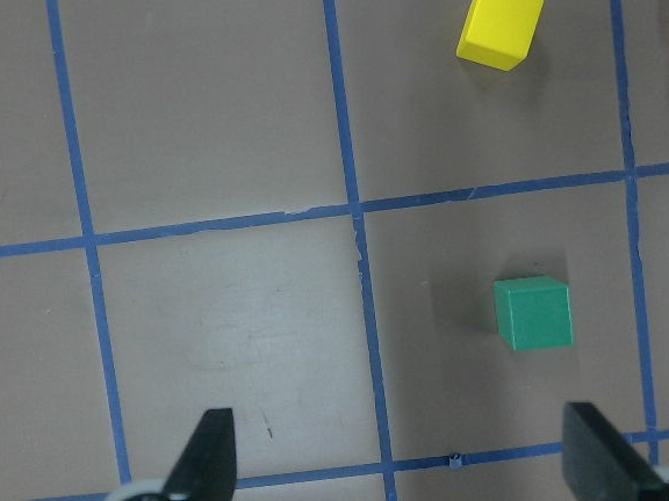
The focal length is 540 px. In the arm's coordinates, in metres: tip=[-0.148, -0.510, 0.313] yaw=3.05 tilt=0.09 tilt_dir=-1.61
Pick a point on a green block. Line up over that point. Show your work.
Green block: pixel (533, 310)
Spot straight below the gripper: (371, 281)
Gap right in the image ≈ 0.128 m
Gap up in the image ≈ -0.018 m
Image right, in the arm's axes = (cos(yaw), sin(yaw)) = (cos(3.05), sin(3.05)) = (-0.996, 0.091)
Image up, in the arm's axes = (-sin(yaw), cos(yaw)) = (-0.091, -0.996)
Move = gap right × image right + gap up × image up = 0.128 × (-0.996, 0.091) + (-0.018) × (-0.091, -0.996) = (-0.126, 0.030) m
Goal = tip + move = (-0.148, -0.510) + (-0.126, 0.030) = (-0.274, -0.480) m
Length of the move = √((-0.126)² + 0.030²) = 0.130 m
Lined up before moving (within 0.02 m)? 0.130 ≥ 0.02, so no
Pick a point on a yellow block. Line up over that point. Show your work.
Yellow block: pixel (503, 13)
Spot straight below the gripper: (371, 281)
Gap right in the image ≈ 0.104 m
Gap up in the image ≈ 0.214 m
Image right, in the arm's axes = (cos(yaw), sin(yaw)) = (cos(3.05), sin(3.05)) = (-0.996, 0.091)
Image up, in the arm's axes = (-sin(yaw), cos(yaw)) = (-0.091, -0.996)
Move = gap right × image right + gap up × image up = 0.104 × (-0.996, 0.091) + 0.214 × (-0.091, -0.996) = (-0.123, -0.204) m
Goal = tip + move = (-0.148, -0.510) + (-0.123, -0.204) = (-0.271, -0.714) m
Length of the move = √((-0.123)² + (-0.204)²) = 0.238 m
Lined up before moving (within 0.02 m)? 0.238 ≥ 0.02, so no
